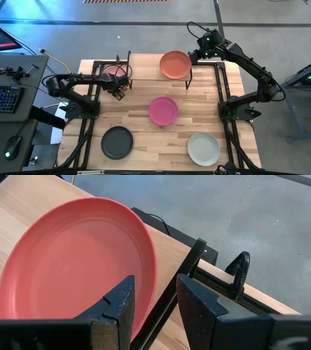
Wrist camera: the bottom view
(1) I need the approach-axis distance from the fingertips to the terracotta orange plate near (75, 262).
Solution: 10.9 cm
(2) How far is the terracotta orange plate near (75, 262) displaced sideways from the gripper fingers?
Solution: Left 9.1 cm
